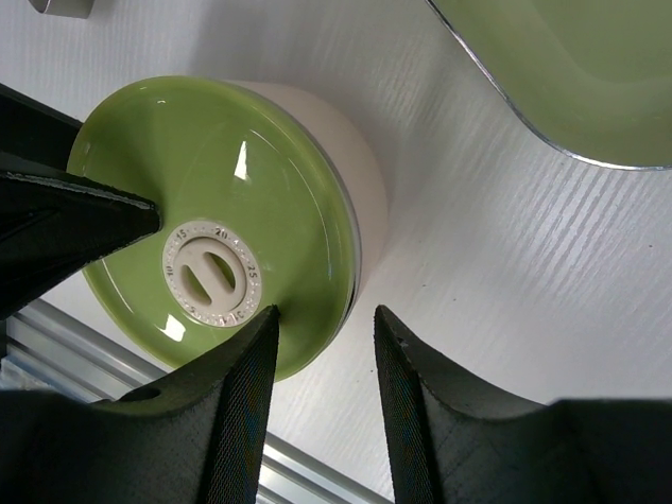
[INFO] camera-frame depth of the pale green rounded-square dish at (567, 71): 0.149 m
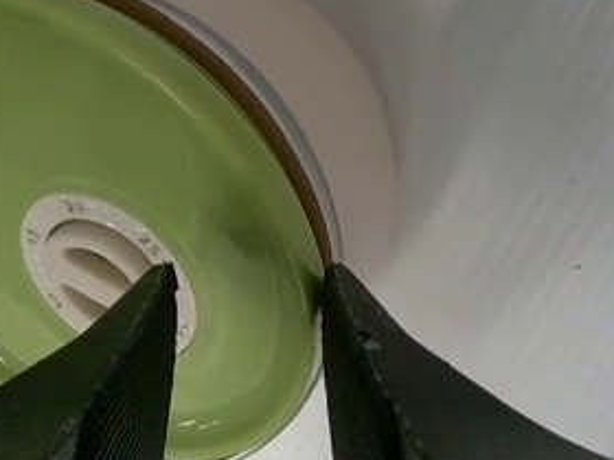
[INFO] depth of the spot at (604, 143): 0.204 m
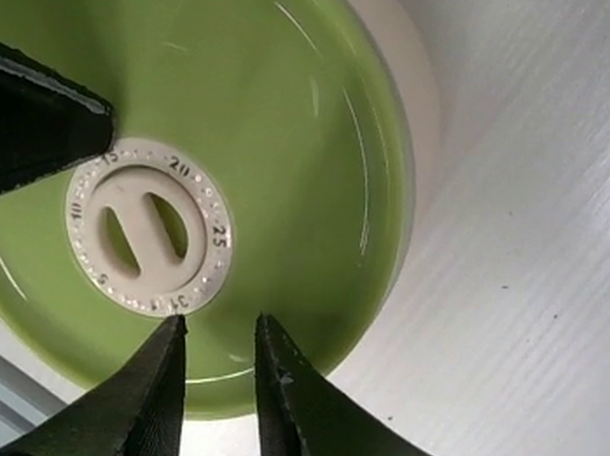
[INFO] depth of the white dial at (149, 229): 0.150 m
